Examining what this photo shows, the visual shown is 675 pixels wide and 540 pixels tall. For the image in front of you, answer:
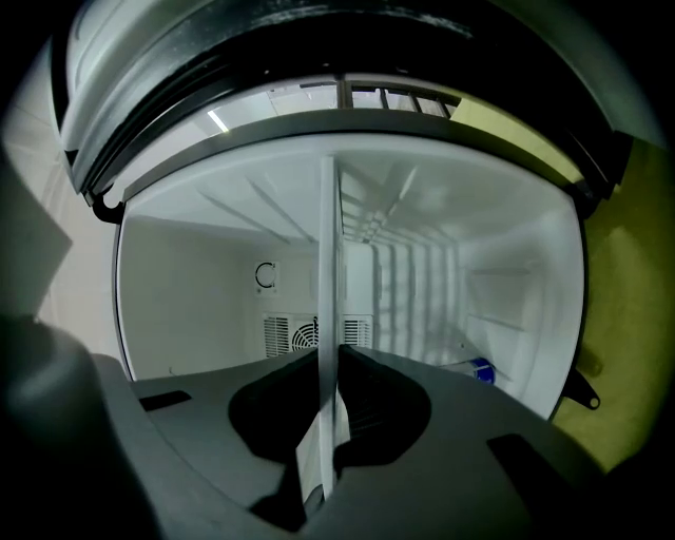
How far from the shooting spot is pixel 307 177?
98 millimetres

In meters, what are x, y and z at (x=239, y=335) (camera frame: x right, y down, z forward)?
(-0.176, 0.128, 0.253)

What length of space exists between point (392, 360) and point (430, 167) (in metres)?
0.106

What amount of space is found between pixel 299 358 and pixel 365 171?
12.1 cm

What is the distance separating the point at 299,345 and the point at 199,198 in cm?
25.2

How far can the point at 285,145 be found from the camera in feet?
0.207

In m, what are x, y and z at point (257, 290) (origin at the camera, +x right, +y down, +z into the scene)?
(-0.144, 0.044, 0.276)

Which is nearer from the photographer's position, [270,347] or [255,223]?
[255,223]

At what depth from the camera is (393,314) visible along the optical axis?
0.842 feet

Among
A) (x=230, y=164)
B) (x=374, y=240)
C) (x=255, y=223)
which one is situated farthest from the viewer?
(x=374, y=240)

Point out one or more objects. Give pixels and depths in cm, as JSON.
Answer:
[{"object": "shelf", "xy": [328, 263], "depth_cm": 8.9}]

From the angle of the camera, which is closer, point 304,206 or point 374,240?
point 304,206

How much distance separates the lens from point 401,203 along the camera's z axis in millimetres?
120

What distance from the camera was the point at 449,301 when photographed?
0.800ft

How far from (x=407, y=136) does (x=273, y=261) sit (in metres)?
0.266

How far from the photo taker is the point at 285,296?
272 millimetres

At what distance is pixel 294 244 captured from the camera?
0.224 meters

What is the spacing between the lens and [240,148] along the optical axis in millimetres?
64
